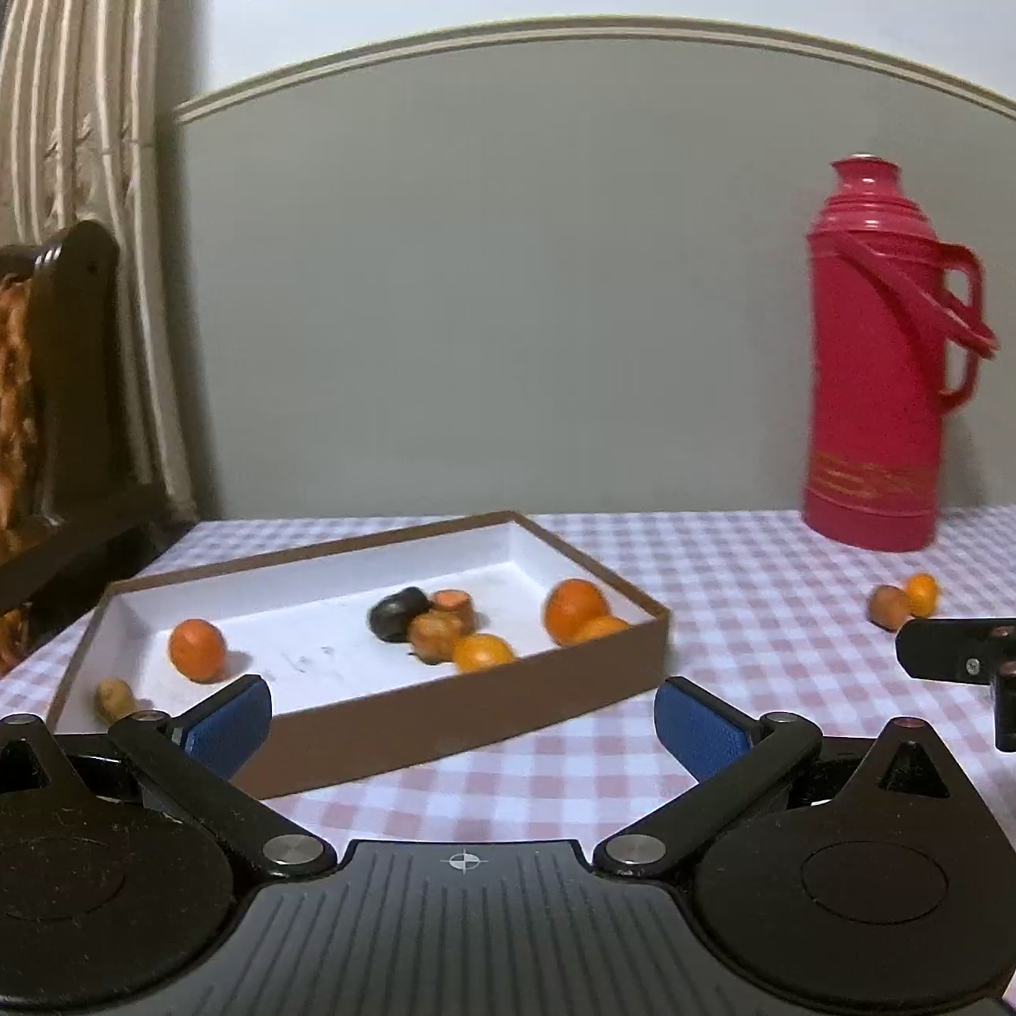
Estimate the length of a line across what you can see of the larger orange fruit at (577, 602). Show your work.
Actual span ≈ 4.0 cm
Opposite edges: (545, 629), (597, 587)
Apparent span = sqrt((597 - 545)^2 + (629 - 587)^2) = 67 px
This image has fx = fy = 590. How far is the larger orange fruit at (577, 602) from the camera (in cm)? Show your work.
Distance = focal length * actual span / apparent span = 590 * 4.0 / 67 = 35.2 cm
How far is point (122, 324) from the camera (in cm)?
58.9
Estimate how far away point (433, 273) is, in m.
0.58
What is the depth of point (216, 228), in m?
0.60
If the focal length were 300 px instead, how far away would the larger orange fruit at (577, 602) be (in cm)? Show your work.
Distance = focal length * actual span / apparent span = 300 * 4.0 / 67 = 17.9 cm
